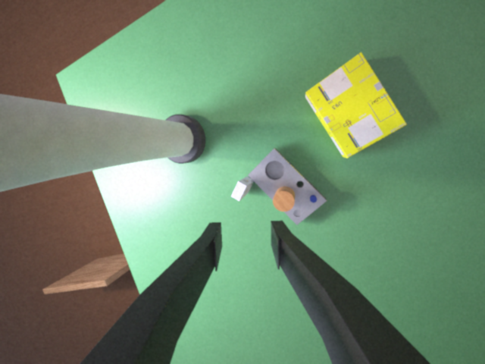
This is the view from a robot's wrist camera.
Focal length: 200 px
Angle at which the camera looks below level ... 71°
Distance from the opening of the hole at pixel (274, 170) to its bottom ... 2 centimeters
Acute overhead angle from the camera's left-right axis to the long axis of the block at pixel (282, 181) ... 43°
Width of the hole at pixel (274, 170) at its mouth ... 3 centimeters
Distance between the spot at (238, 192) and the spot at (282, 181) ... 7 centimeters
